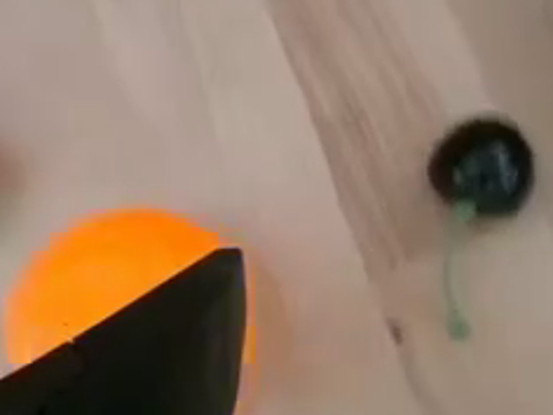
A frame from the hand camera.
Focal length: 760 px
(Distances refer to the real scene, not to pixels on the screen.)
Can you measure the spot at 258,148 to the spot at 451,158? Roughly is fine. 5 cm.
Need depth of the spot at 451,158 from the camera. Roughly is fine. 18 cm.
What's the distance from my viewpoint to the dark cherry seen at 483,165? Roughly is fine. 18 cm.
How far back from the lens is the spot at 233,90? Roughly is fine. 21 cm.
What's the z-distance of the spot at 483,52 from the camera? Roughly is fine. 20 cm.
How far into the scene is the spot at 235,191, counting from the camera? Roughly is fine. 20 cm.
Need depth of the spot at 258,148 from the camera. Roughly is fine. 20 cm.
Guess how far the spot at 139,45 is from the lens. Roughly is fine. 21 cm.
